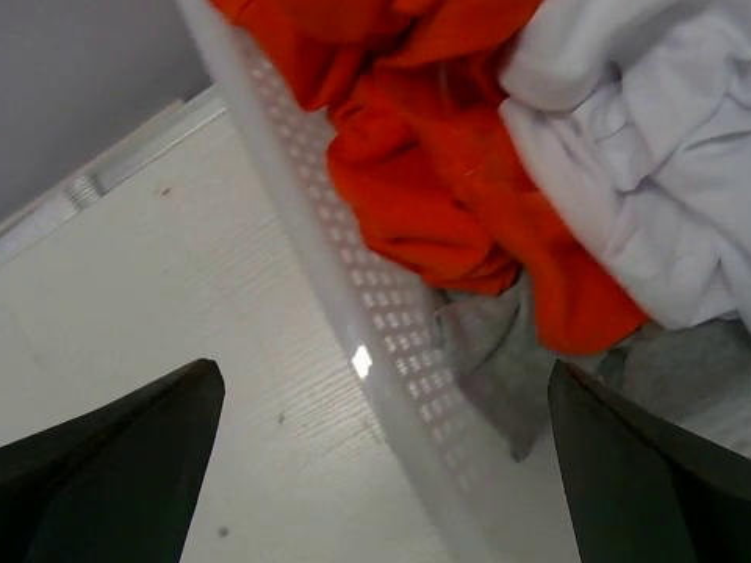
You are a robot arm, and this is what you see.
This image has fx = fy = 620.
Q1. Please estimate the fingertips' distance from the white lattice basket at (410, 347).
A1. 10.8 centimetres.

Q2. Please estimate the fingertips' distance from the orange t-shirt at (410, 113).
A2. 13.6 centimetres.

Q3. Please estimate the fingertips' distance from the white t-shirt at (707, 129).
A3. 15.5 centimetres.

